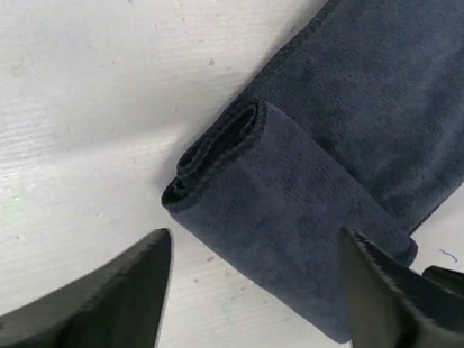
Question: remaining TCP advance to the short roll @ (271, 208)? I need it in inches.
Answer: ~1.9 inches

